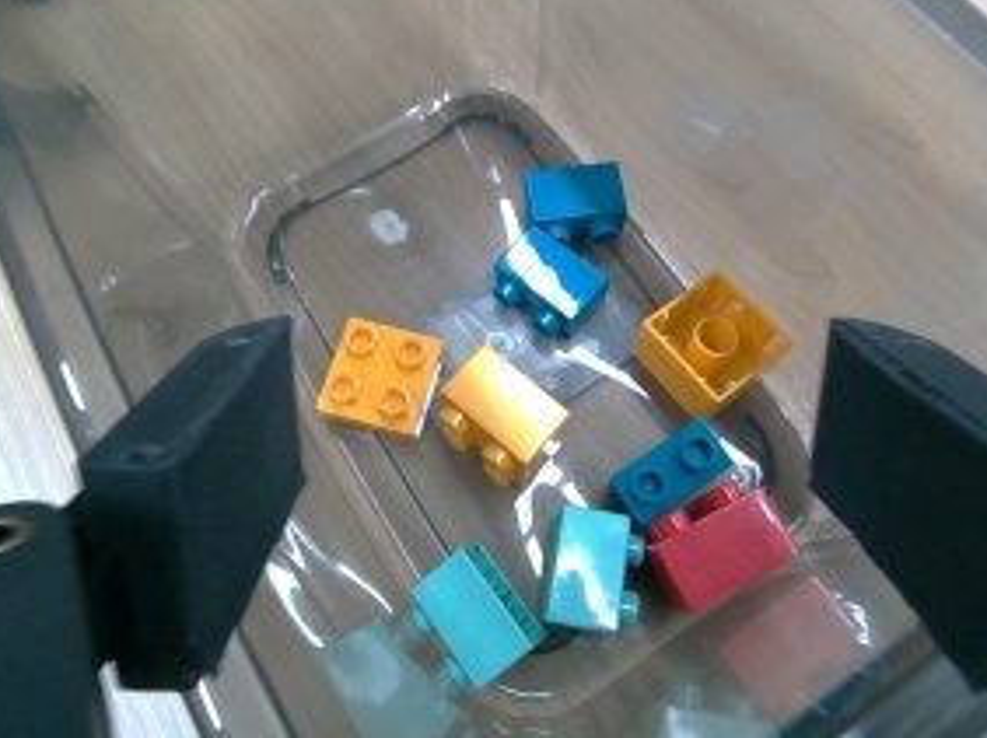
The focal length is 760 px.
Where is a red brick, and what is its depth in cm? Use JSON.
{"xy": [722, 540], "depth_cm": 19.0}
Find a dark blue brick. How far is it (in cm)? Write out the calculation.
Position in the image: (673, 473)
Edges: (627, 505), (718, 441)
Apparent size = √((718 − 627)² + (505 − 441)²) = 111 px
Real size ≈ 3.0 cm
Distance from the camera = focal length × real size ÷ apparent size = 760 × 3.0 ÷ 111 = 20.5 cm
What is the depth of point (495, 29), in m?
0.28
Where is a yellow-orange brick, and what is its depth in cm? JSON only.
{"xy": [712, 337], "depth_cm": 23.1}
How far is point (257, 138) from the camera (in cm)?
28.8
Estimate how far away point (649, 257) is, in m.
0.26
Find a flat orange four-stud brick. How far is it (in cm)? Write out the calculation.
Position in the image: (379, 375)
Edges: (367, 425), (394, 328)
Apparent size = √((394 − 367)² + (425 − 328)²) = 101 px
Real size ≈ 3.1 cm
Distance from the camera = focal length × real size ÷ apparent size = 760 × 3.1 ÷ 101 = 23.3 cm
